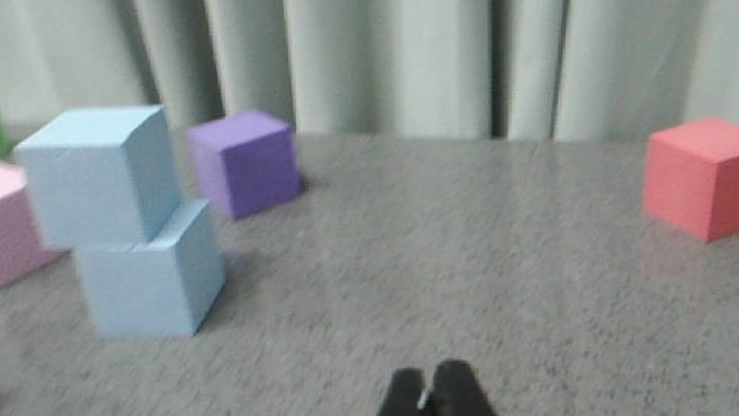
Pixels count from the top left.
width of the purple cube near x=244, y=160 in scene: 82 mm
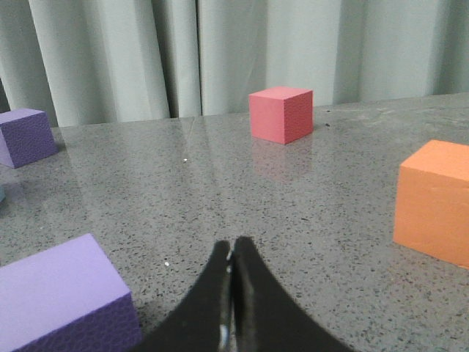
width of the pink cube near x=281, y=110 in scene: 83 mm
